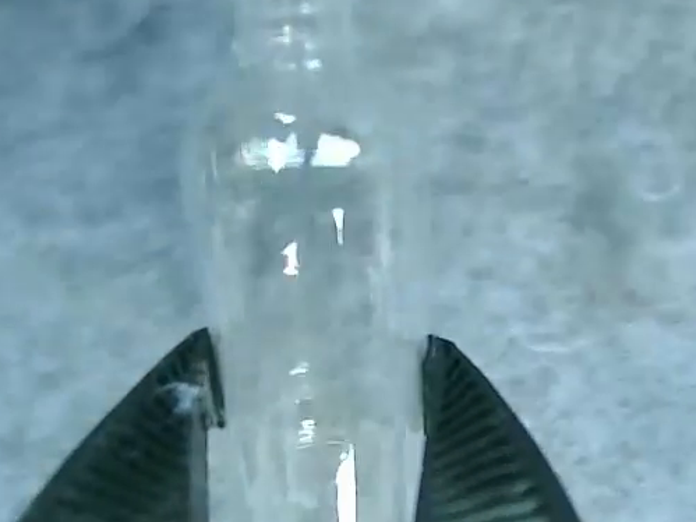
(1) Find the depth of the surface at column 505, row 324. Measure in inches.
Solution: 5.8 inches
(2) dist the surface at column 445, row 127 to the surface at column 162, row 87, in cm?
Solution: 5.9 centimeters
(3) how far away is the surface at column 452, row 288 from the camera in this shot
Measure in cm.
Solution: 14.4 centimeters
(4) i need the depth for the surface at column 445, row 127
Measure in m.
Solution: 0.131 meters
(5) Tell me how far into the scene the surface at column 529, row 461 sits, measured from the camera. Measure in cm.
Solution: 9.0 centimeters
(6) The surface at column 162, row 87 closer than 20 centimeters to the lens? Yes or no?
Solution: yes
